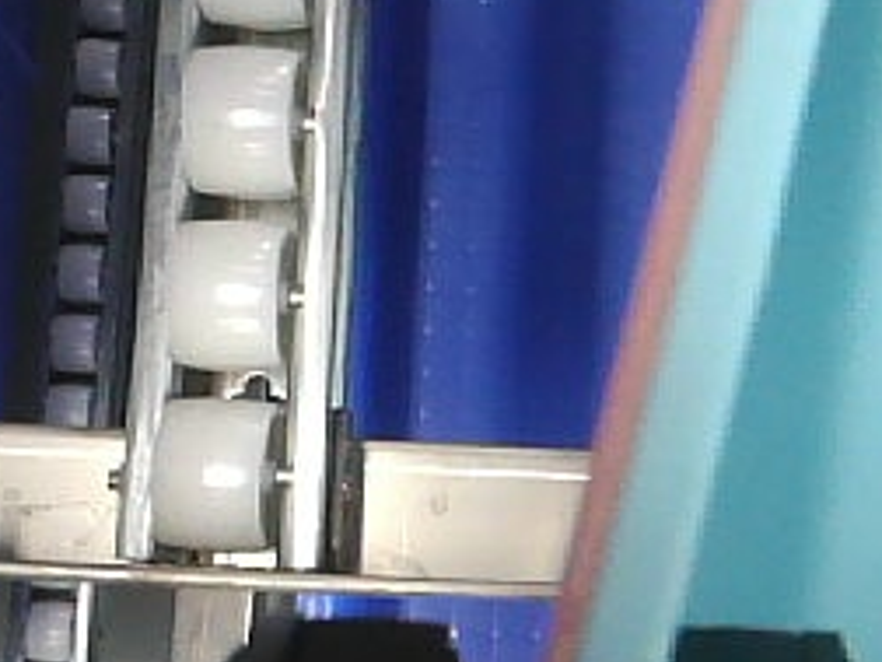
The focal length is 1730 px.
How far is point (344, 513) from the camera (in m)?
0.33
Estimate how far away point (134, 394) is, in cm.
32.3
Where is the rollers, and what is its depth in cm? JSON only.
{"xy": [243, 141], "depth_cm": 32.7}
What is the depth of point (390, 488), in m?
0.34
